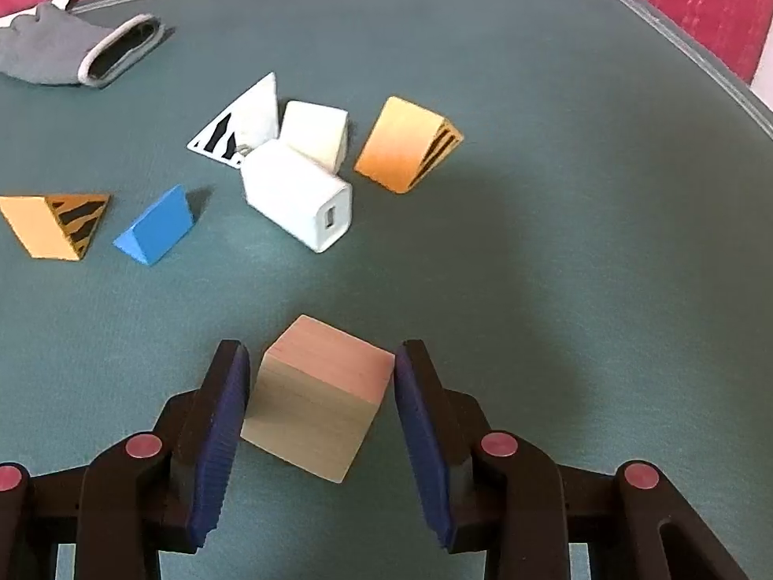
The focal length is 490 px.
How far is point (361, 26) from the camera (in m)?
0.349
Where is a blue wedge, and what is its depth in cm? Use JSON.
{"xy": [156, 226], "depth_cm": 19.3}
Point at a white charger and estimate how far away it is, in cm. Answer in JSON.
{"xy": [297, 205], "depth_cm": 18.7}
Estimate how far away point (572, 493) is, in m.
0.067
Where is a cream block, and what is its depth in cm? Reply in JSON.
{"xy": [316, 134], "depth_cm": 22.5}
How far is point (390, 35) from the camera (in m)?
0.337
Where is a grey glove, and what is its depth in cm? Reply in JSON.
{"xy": [64, 47], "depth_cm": 32.1}
